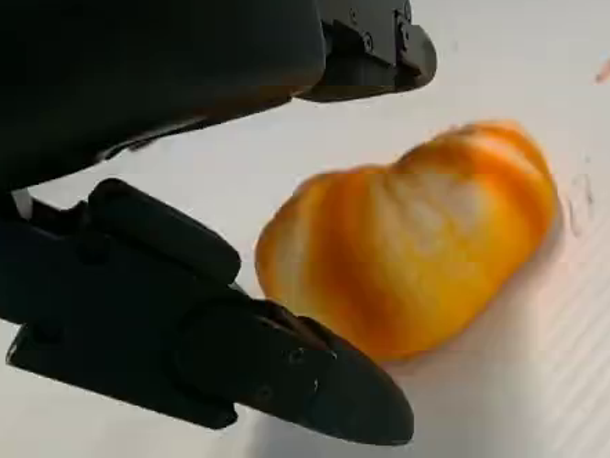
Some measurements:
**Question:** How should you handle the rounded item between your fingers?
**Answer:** Grip it gently, without squeezing hard.

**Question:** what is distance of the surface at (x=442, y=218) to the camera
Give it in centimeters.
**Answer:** 15.4

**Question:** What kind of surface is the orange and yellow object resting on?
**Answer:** It is resting on a white surface.

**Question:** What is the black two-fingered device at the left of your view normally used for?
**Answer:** It is normally used for gripping and picking up objects.

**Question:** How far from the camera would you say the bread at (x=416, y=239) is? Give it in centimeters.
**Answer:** 15.2

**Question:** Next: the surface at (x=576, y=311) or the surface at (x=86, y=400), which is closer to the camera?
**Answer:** surface at (x=576, y=311)

